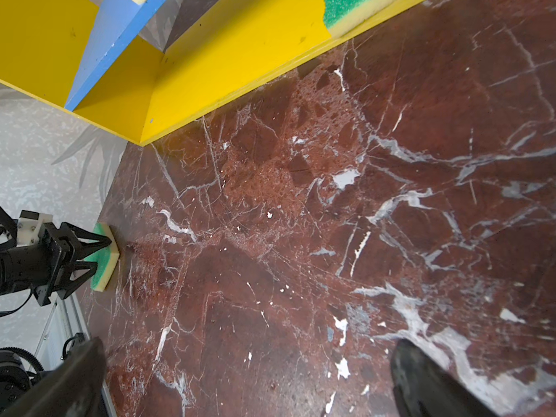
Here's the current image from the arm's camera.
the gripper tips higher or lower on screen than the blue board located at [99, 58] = Lower.
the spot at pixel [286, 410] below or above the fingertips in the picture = Below.
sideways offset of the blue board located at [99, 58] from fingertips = 17 centimetres to the left.
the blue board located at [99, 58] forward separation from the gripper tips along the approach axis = 32 centimetres.
